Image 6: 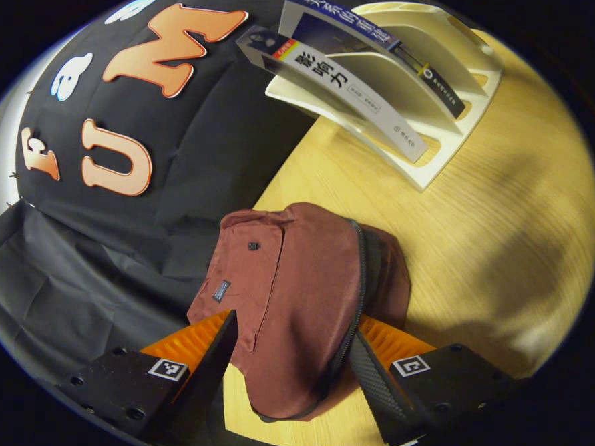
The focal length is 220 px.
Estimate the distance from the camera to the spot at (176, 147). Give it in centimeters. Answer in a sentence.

The depth is 46.8 cm.

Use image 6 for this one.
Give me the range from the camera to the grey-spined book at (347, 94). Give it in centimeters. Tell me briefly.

12.2 cm from the camera.

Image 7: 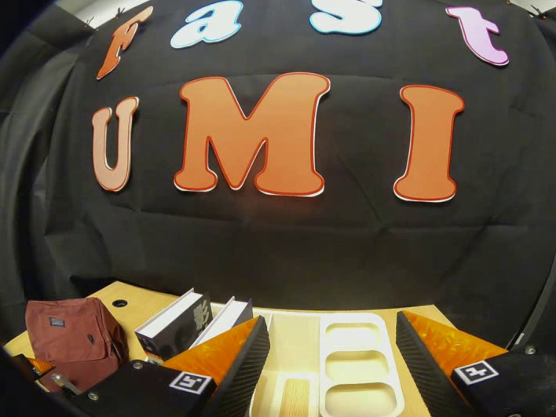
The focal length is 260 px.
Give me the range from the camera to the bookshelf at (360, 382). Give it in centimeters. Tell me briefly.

About 21.9 cm.

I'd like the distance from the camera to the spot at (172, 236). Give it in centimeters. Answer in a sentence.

Its depth is about 62.6 cm.

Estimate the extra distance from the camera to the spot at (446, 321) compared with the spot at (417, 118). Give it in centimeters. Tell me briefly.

Just about 7.5 cm.

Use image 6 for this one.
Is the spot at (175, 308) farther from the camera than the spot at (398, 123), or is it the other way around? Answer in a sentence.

The spot at (175, 308) sits farther back.

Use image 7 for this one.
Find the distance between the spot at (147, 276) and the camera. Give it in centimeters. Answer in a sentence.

I'd say 70.7 cm.

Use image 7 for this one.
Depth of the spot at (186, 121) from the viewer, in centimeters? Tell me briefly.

52.9 cm or so.

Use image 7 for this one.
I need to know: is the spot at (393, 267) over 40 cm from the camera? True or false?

True.

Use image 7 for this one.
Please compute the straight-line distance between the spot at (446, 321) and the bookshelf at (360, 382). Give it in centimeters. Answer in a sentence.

My estimate is 47.0 cm.

